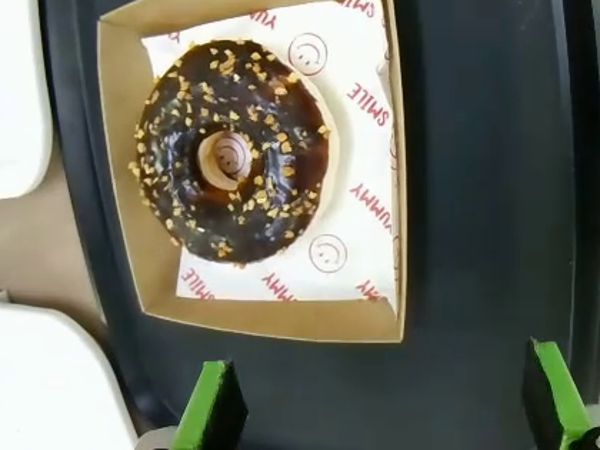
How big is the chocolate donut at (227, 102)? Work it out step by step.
Real span: about 8.9 cm
Edges: (156, 84), (308, 225)
Span in the image = sqrt((308 - 156)^2 + (225 - 84)^2) = 207 px
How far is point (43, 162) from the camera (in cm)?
25.9
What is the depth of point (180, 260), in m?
0.255
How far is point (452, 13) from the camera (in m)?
0.200
